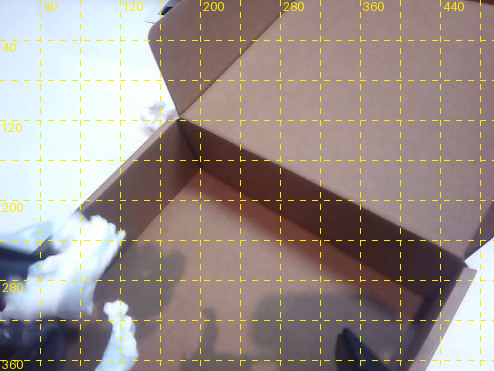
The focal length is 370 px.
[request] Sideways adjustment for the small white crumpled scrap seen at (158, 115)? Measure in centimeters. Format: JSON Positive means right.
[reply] {"right_cm": -7}
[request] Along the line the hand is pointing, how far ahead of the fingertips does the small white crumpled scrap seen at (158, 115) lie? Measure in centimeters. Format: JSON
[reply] {"answer_cm": 26}
